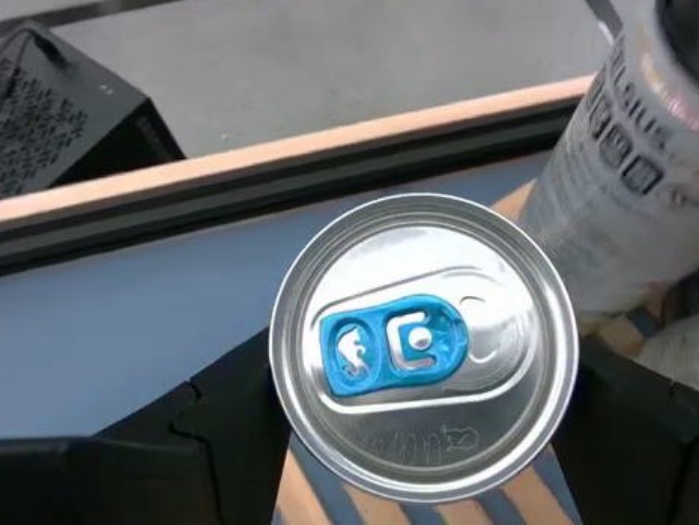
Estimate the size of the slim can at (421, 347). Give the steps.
Physical size: about 5.3 cm
Opposite edges: (277, 299), (569, 397)
Size in the image = sqrt((569 - 277)^2 + (397 - 299)^2) = 308 px
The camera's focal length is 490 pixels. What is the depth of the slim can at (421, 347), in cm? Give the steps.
Depth = focal length * physical size / size in the image = 490 * 5.3 / 308 = 8.4 cm
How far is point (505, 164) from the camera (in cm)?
27.1
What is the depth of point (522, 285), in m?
0.088
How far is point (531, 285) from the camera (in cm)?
8.8
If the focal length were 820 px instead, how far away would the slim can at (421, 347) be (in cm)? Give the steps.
Depth = focal length * physical size / size in the image = 820 * 5.3 / 308 = 14.1 cm
